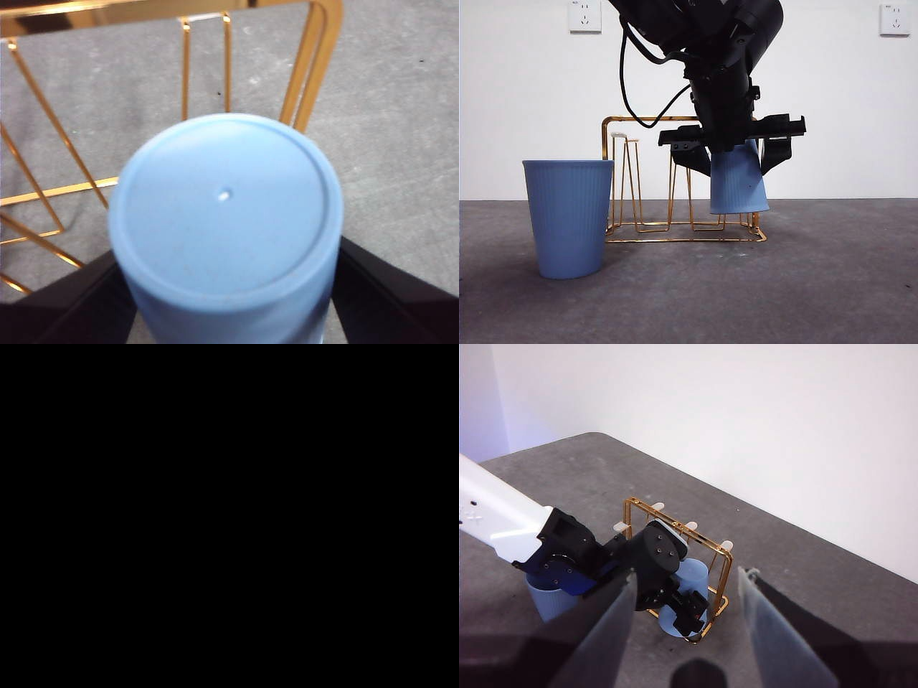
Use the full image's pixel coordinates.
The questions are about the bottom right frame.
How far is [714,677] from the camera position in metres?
0.503

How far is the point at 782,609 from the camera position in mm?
97

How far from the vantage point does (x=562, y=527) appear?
1.193 feet

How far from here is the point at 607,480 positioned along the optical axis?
0.921 m

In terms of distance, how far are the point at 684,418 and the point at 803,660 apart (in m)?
0.917

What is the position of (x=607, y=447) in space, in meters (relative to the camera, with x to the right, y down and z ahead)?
(-0.288, -0.228, 1.081)

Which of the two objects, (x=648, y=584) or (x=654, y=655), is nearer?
(x=648, y=584)

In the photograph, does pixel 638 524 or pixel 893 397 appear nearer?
pixel 893 397

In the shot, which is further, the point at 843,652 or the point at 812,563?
the point at 812,563

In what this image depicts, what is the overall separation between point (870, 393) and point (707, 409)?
0.394m

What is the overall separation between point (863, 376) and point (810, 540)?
1.322 ft

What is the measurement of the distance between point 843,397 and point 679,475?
500 millimetres

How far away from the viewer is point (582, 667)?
0.078 metres

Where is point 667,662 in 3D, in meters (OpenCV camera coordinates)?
(-0.044, 0.241, 0.532)

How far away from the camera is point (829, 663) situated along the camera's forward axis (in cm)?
6.9

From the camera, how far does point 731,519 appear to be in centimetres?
86.9

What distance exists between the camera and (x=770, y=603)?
100 millimetres
